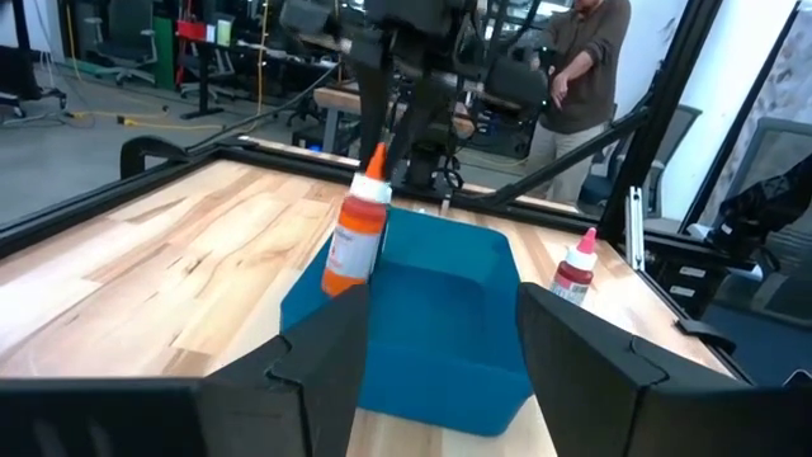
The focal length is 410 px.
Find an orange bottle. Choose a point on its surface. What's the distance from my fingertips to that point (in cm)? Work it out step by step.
Where the fingertips would meet: pixel (446, 304), depth ≈ 11.0 cm
Orange bottle: pixel (357, 229), depth ≈ 30.5 cm
Forward = object depth - fingertip depth = 30.5 - 11.0 = 19.5 cm
Right of the fingertips ≈ -4.8 cm
Down from the fingertips ≈ -2.1 cm
Total distance = √(forward² + right² + down²) = √(19.5² + (-4.8)² + (-2.1)²) = 20.2 cm
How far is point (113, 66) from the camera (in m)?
4.56
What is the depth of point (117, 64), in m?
4.56
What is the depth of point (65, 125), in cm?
316.2
